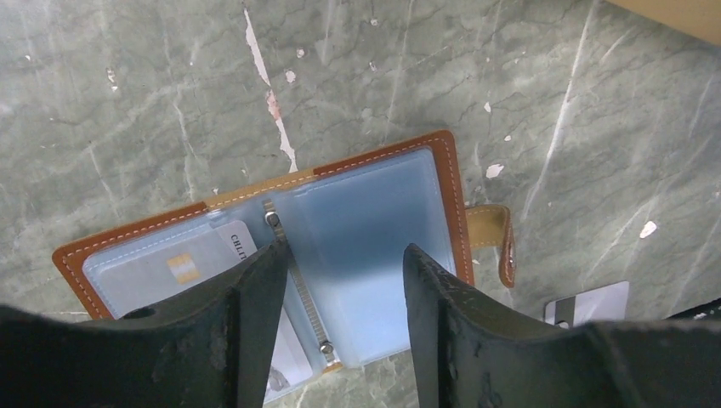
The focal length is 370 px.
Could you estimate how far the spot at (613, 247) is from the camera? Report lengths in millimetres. I'd estimate 198 millimetres.
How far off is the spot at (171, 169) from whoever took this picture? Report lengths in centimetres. 13.6 centimetres or so.
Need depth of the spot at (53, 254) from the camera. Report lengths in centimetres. I'd estimate 13.7 centimetres.
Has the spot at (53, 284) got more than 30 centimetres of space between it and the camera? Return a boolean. False
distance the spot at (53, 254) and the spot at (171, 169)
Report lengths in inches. Best guess: 2.2 inches.
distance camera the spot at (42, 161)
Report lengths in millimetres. 126 millimetres or so.
